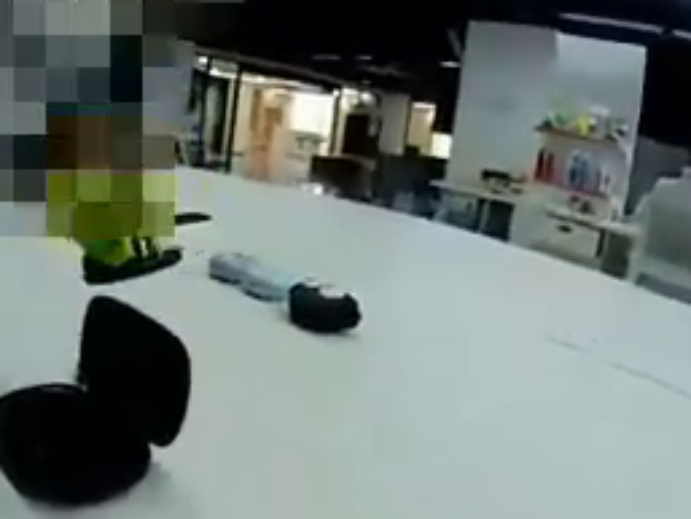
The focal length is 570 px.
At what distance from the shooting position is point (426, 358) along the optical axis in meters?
0.45

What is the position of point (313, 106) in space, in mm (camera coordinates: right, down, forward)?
(-295, -1548, 5584)

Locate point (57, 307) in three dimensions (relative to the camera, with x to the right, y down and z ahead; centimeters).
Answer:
(-23.1, 3.6, 41.6)

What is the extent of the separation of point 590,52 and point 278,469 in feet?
14.15

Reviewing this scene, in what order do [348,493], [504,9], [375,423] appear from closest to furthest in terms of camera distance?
[348,493] → [375,423] → [504,9]

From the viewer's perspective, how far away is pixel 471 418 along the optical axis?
356mm

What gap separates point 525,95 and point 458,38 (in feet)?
3.70

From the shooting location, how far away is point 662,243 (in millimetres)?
2413

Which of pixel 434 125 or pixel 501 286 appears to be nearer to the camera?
pixel 501 286

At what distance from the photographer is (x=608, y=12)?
443.5 cm

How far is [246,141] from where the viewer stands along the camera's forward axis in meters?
5.45

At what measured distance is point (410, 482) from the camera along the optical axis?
270 millimetres

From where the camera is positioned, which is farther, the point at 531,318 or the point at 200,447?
the point at 531,318

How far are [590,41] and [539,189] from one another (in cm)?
125.5

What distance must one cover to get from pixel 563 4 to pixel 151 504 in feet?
17.84

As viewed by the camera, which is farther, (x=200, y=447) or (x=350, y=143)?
(x=350, y=143)

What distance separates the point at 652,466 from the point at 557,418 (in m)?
0.08

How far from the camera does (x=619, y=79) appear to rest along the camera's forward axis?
3630 millimetres

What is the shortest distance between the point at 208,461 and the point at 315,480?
53mm

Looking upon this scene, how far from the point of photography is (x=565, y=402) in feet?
1.34

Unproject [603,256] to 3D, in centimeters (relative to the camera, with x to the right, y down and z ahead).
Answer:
(138.8, -4.6, 283.2)

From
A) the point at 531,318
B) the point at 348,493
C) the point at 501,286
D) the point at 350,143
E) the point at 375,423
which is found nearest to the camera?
the point at 348,493

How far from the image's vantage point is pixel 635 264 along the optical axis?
8.195 ft
